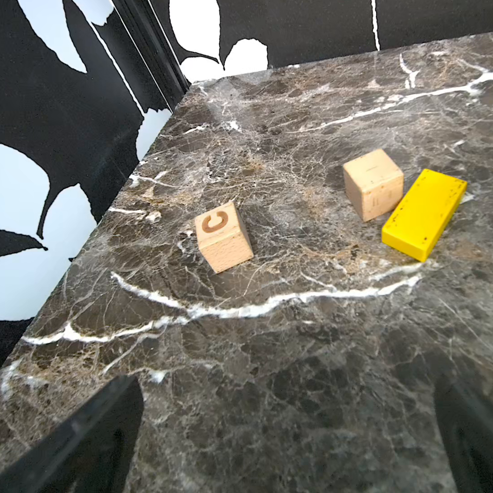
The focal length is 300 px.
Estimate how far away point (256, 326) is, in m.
0.185
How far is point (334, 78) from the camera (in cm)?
34.9
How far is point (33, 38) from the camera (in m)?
0.288
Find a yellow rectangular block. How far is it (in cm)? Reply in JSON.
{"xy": [418, 220], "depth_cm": 18.4}
